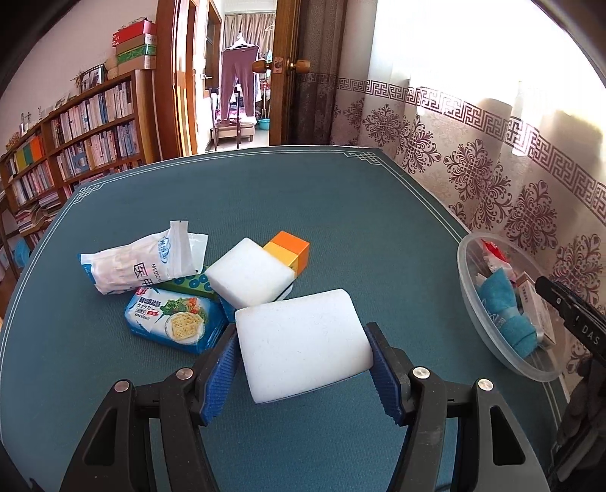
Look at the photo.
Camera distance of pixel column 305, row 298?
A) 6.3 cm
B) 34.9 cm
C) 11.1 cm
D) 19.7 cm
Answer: C
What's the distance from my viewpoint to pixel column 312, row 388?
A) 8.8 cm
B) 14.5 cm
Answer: A
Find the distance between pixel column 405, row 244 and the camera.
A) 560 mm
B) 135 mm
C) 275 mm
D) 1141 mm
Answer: C
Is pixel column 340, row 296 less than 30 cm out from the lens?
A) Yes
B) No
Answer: A
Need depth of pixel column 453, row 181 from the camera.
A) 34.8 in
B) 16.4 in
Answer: B
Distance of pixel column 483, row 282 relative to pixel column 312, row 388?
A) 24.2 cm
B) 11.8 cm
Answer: A
